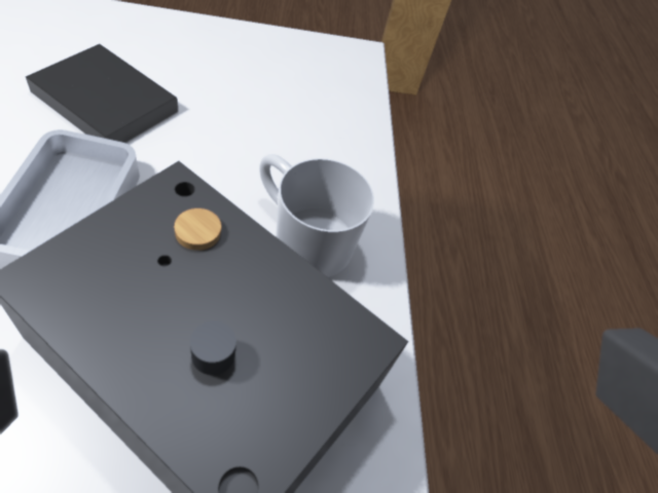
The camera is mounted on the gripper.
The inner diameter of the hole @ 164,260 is 0.9cm.
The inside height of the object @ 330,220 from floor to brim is 6.0cm.
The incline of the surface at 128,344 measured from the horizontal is 0°.
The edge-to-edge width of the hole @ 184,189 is 1.4cm.
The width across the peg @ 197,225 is 3.0cm.
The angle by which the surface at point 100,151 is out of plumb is 0°.
